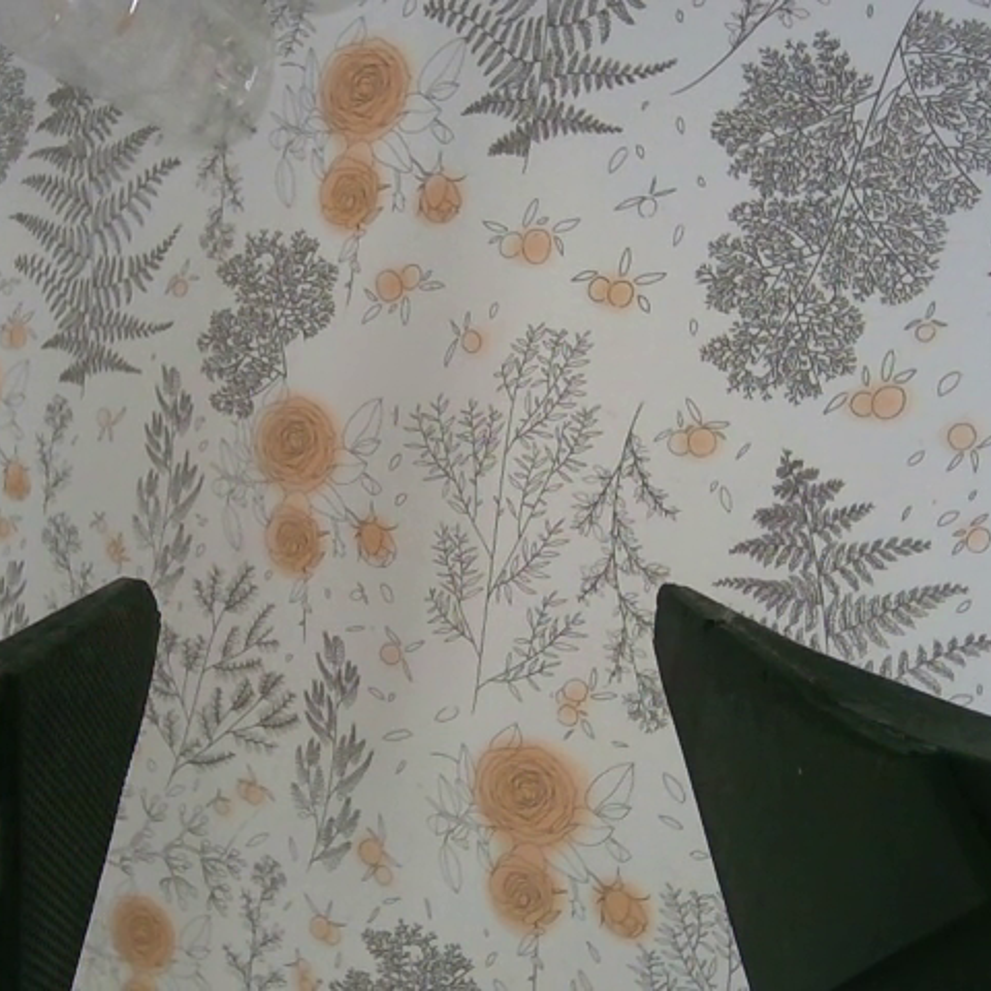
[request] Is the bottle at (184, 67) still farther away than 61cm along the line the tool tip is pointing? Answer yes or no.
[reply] No
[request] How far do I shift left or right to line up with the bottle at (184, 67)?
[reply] 9.8cm left
